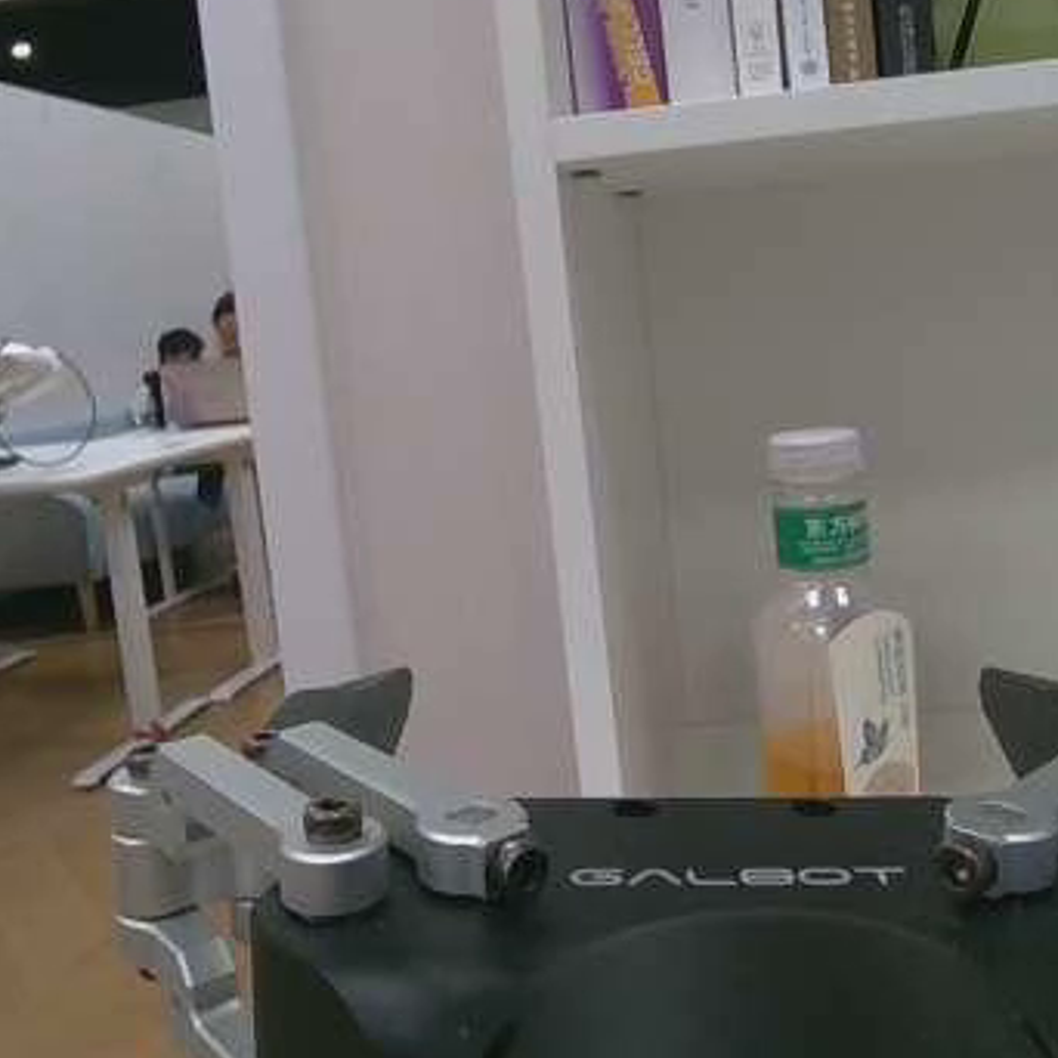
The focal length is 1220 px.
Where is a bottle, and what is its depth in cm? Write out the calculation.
Location: (830, 626)
Edge pixels: (759, 617), (898, 609)
Apparent span = √((898 − 759)² + (617 − 609)²) = 139 px
True span ≈ 5.9 cm
Distance from the camera = focal length × true span / apparent span = 1220 × 5.9 / 139 = 51.8 cm
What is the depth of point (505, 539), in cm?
77.5
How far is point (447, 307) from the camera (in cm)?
76.5
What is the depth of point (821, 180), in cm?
70.2
